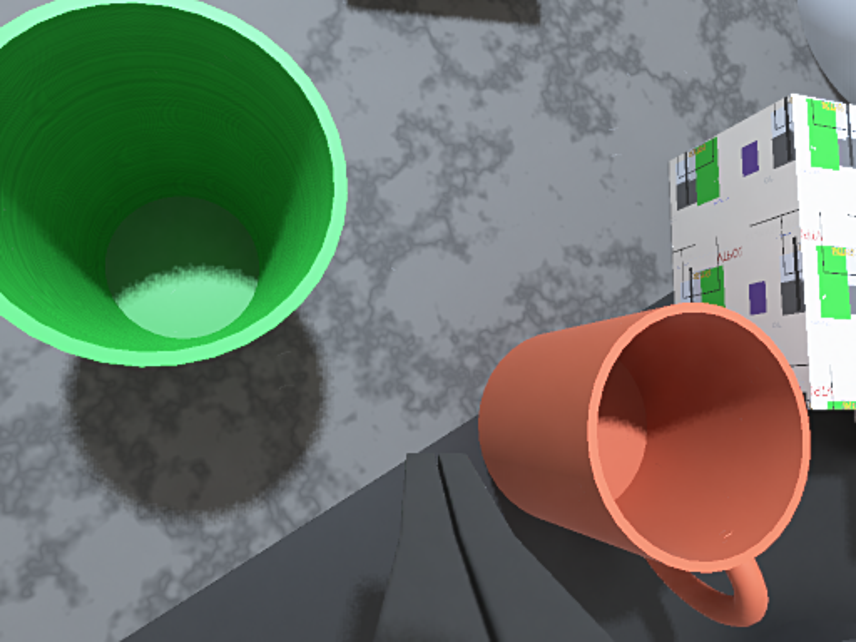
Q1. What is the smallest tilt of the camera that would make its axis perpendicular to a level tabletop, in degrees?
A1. 18 degrees

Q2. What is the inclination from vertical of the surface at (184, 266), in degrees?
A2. 90 degrees

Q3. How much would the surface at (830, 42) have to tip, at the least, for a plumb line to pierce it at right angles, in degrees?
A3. 83 degrees

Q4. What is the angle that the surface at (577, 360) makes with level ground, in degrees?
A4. 90 degrees

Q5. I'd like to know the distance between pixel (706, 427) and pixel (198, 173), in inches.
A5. 8 inches

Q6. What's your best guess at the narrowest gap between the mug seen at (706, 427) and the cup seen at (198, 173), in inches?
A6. 3 inches

